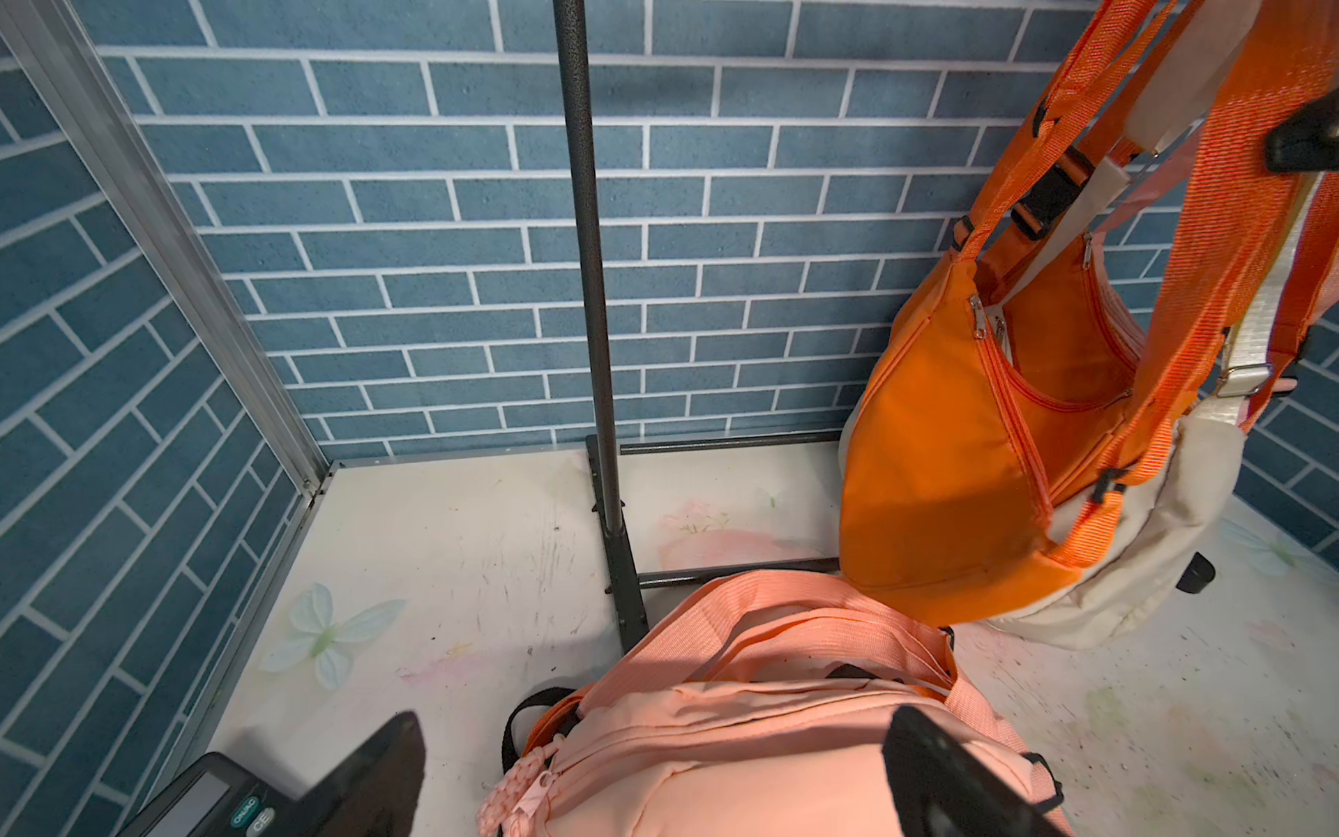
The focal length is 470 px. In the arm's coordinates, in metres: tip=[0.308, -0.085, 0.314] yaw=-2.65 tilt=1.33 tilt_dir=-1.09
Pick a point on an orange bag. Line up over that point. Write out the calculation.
Orange bag: pixel (941, 450)
Going straight down, the gripper lands: below the picture
Error right in the picture ≈ 0.255 m
Error up in the picture ≈ 0.263 m
Picture right, in the arm's axes = (cos(yaw), sin(yaw)) = (cos(-2.65), sin(-2.65)) = (-0.882, -0.472)
Picture up, in the arm's axes = (-sin(yaw), cos(yaw)) = (0.472, -0.882)
Move = error right × picture right + error up × picture up = 0.255 × (-0.882, -0.472) + 0.263 × (0.472, -0.882) = (-0.101, -0.352) m
Goal = tip + move = (0.308, -0.085) + (-0.101, -0.352) = (0.207, -0.437) m
Length of the move = √((-0.101)² + (-0.352)²) = 0.366 m
Lined up to begin with (within 0.02 m)? 0.366 ≥ 0.02, so no
